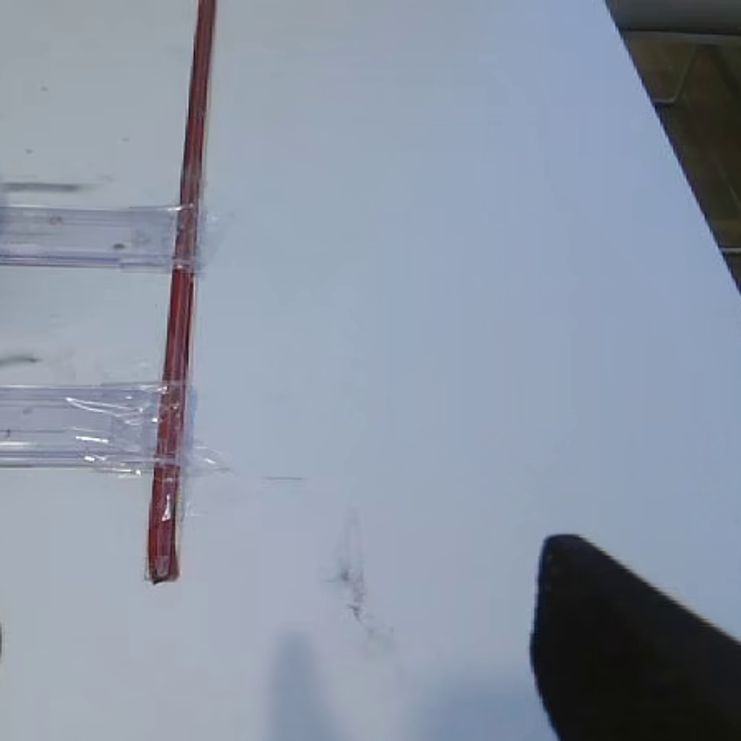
Give the horizontal offset in the image from the fingertips to the red strip. left by 1.4 inches
What advance is still needed to bring the fingertips level with the red strip? 6.1 inches
